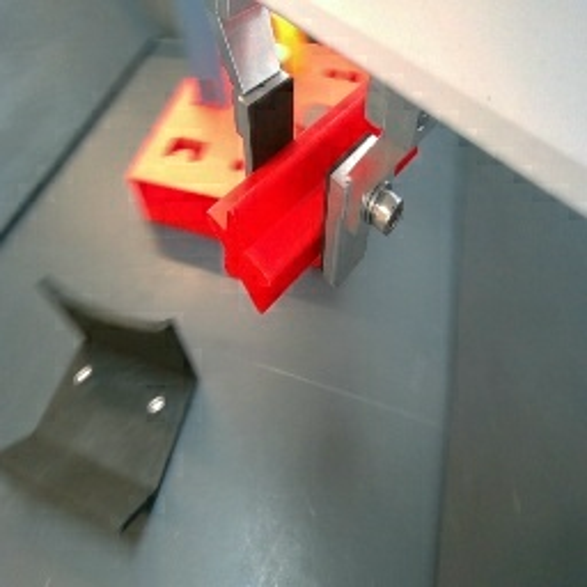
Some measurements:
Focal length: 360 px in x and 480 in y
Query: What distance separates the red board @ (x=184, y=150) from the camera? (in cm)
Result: About 40.0 cm.
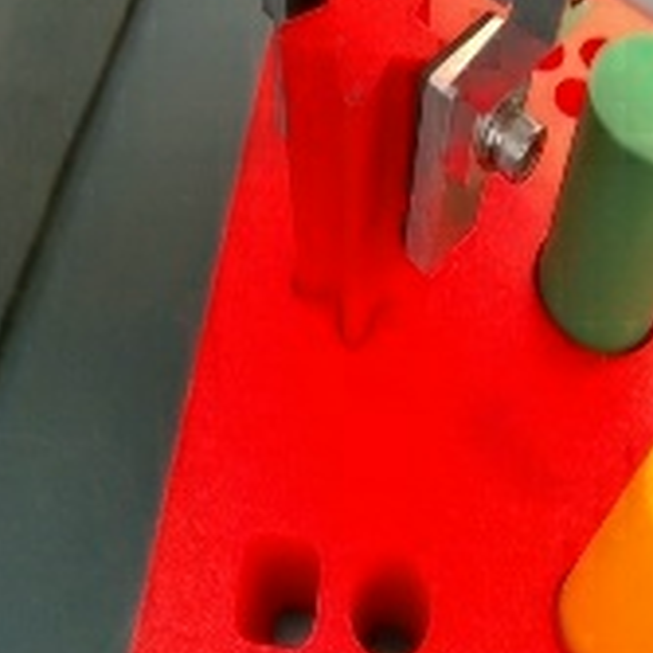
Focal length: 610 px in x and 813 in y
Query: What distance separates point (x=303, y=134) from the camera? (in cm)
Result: About 13.3 cm.
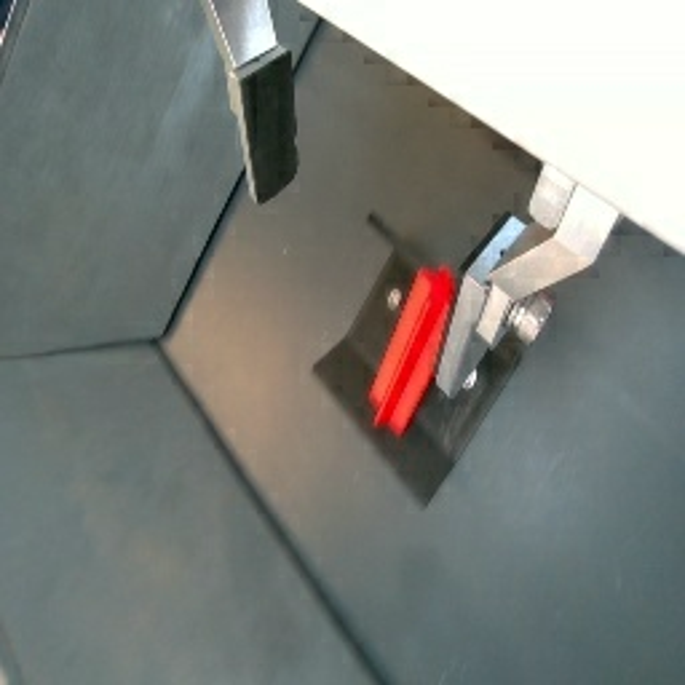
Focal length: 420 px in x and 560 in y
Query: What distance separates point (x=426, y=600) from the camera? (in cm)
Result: About 33.3 cm.
